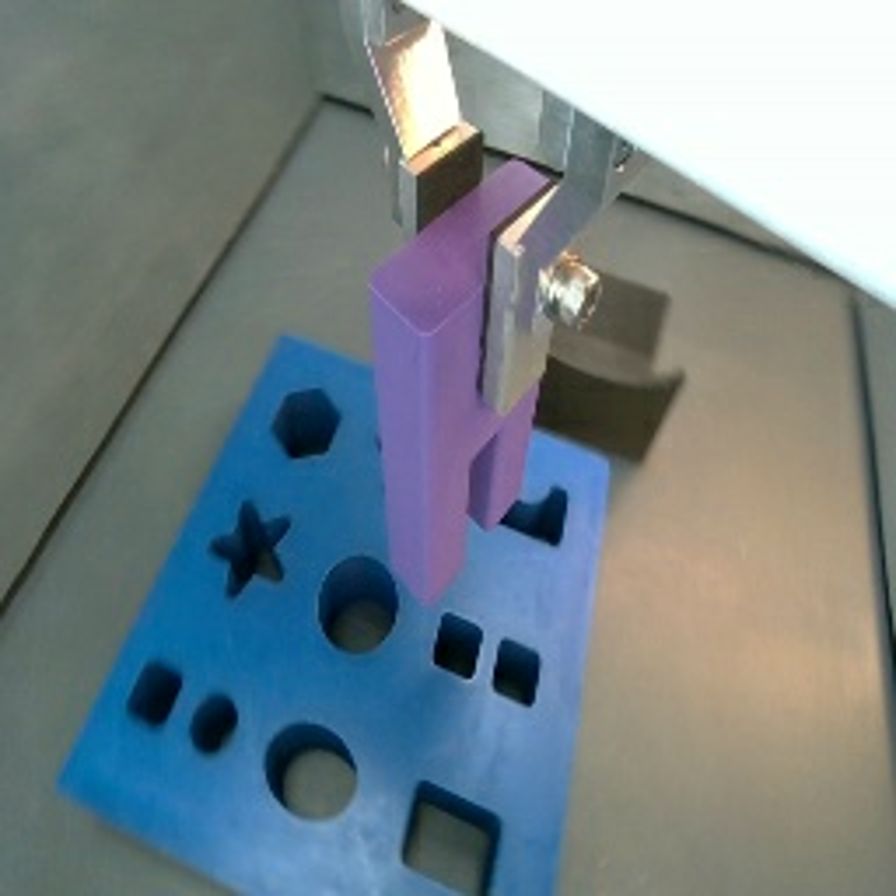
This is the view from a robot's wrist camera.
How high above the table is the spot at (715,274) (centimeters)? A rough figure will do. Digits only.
0
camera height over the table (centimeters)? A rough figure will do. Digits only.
33
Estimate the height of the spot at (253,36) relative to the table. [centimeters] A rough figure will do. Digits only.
8
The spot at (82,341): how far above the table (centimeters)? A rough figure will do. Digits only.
4
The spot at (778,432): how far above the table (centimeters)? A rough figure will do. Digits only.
0
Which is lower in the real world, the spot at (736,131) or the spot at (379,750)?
spot at (379,750)
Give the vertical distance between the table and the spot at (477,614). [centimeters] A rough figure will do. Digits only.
5
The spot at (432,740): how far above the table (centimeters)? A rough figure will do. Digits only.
5
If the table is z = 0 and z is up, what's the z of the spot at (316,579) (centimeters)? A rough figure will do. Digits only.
5
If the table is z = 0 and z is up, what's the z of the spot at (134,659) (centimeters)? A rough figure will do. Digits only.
5
